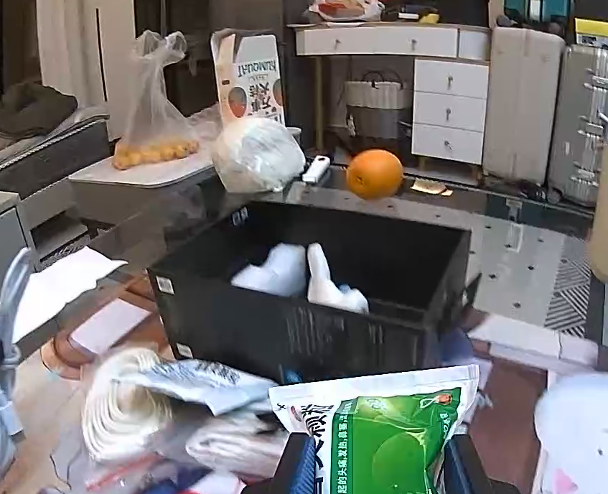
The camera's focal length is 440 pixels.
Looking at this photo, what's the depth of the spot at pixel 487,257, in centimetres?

40.5 centimetres.

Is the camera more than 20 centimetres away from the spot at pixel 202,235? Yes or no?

Yes.

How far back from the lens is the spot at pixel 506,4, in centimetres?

155.7 centimetres.

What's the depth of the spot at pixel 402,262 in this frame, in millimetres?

308 millimetres.

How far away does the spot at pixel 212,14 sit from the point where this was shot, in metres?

2.277 metres.

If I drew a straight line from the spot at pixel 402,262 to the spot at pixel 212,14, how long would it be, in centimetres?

248.5 centimetres.

